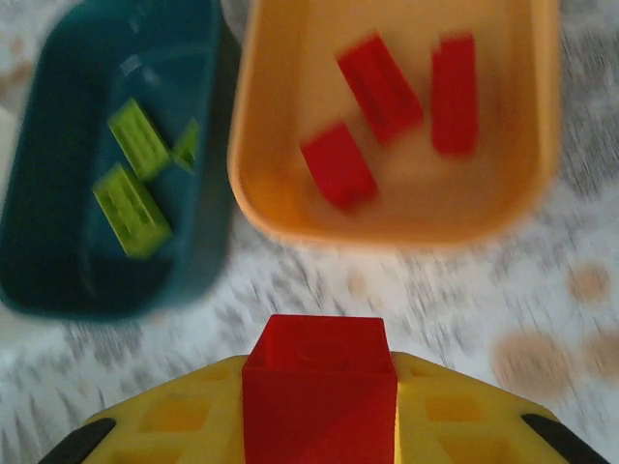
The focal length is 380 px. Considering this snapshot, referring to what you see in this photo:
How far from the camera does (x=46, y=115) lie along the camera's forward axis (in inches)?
11.50

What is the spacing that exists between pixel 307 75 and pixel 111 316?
0.21 m

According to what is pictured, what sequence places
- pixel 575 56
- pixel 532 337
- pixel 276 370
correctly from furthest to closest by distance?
pixel 575 56, pixel 532 337, pixel 276 370

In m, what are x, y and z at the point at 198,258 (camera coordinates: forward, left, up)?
(0.228, 0.069, -0.016)

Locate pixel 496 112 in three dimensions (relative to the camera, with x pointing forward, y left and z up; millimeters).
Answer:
(234, -115, 75)

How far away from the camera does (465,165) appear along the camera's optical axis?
9.22 inches

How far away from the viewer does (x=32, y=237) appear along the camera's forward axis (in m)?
0.28

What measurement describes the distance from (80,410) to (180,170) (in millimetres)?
203

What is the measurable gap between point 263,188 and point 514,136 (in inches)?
5.79

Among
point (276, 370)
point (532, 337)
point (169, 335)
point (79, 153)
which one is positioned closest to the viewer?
point (276, 370)

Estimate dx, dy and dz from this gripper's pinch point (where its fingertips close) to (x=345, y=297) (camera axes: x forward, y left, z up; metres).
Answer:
(0.152, -0.020, -0.007)

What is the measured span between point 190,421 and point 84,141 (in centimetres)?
32.8

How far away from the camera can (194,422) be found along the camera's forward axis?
0.06 meters

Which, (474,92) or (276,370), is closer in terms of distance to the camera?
(276,370)

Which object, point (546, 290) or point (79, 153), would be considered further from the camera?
point (79, 153)

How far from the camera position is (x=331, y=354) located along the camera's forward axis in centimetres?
7.8

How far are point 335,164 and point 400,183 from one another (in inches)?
1.87

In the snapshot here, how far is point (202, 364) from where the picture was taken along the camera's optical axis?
26.7cm

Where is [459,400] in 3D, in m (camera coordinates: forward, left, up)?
(0.066, -0.026, -0.030)

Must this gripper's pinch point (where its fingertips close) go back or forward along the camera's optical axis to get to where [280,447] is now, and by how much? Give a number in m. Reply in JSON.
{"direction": "back", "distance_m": 0.024}

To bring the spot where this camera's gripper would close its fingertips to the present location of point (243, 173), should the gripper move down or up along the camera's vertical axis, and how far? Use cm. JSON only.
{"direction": "up", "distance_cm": 6.9}

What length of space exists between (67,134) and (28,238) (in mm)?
90

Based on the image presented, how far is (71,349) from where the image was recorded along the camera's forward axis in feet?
1.01

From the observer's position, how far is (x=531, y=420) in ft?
0.20

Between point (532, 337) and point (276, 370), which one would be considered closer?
point (276, 370)

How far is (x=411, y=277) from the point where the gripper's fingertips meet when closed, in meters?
0.15

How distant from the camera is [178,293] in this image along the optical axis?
0.716 feet
